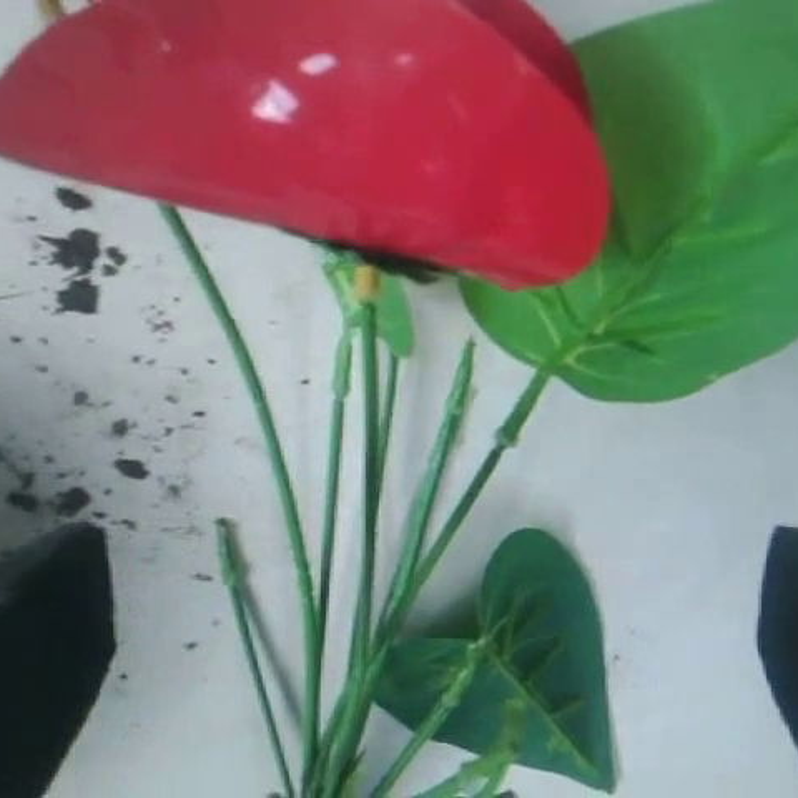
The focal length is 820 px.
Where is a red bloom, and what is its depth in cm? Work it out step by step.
Pixel: (316, 135)
Edges: (43, 33), (605, 164)
Span in pixels = √((605 - 43)² + (164 - 33)²) = 577 px
Physical span ≈ 7.5 cm
Distance from the camera = focal length × physical span / span in pixels = 820 × 7.5 / 577 = 10.7 cm
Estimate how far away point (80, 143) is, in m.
0.12
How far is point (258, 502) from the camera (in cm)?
23.1
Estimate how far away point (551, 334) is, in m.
0.16
